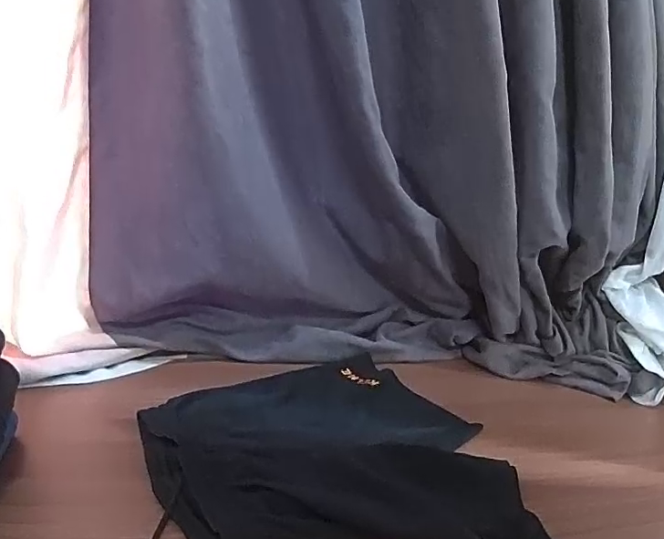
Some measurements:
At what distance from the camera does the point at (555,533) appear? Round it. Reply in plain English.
The point at (555,533) sits about 16 inches away.

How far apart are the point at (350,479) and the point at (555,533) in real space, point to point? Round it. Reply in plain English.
Roughly 7 inches.

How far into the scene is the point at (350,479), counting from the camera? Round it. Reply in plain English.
Maybe 18 inches.

